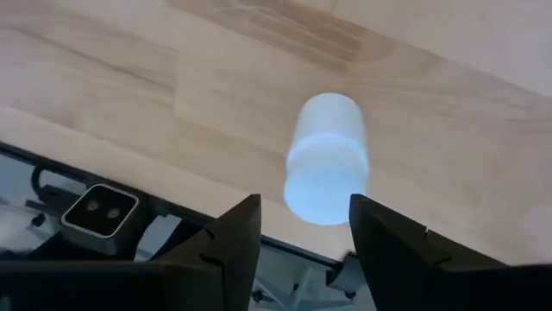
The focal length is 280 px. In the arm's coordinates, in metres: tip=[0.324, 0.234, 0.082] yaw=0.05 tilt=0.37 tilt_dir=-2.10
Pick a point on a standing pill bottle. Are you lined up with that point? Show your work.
Standing pill bottle: at (327, 157)
Going straight down, the gripper lands at: (307, 182)
Error right in the picture ≈ 0.007 m
Error up in the picture ≈ 0.009 m
Picture right, in the arm's axes = (cos(yaw), sin(yaw)) = (cos(0.05), sin(0.05)) = (0.999, 0.050)
Picture up, in the arm's axes = (-sin(yaw), cos(yaw)) = (-0.050, 0.999)
Move = error right × picture right + error up × picture up = 0.007 × (0.999, 0.050) + 0.009 × (-0.050, 0.999) = (0.007, 0.009) m
Target = tip + move = (0.324, 0.234) + (0.007, 0.009) = (0.331, 0.243) m
Distance to move = √(0.007² + 0.009²) = 0.011 m
Lined up (within 0.02 m)? 0.011 < 0.02, so yes
